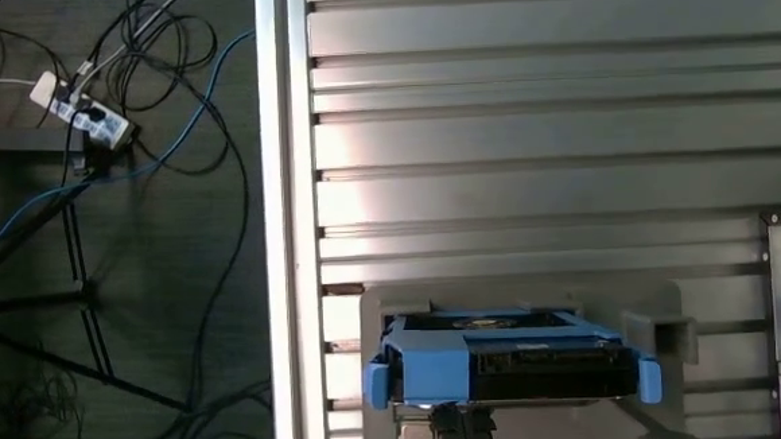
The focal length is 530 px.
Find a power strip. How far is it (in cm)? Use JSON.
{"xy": [107, 128], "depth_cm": 118.4}
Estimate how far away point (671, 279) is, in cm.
36.6
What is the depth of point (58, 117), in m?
1.18
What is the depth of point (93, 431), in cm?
119.7
